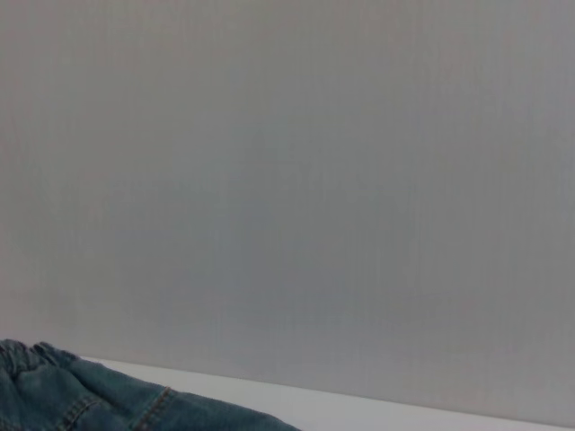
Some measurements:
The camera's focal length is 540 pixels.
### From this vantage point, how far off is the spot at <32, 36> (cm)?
I'd estimate 41.8cm.

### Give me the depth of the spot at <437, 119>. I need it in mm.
Somewhere near 350mm.

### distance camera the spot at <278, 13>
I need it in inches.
Estimated at 14.2in.

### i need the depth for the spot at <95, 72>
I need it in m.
That's 0.410m.

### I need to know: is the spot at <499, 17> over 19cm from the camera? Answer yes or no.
yes

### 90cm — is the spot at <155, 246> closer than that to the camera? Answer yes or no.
yes

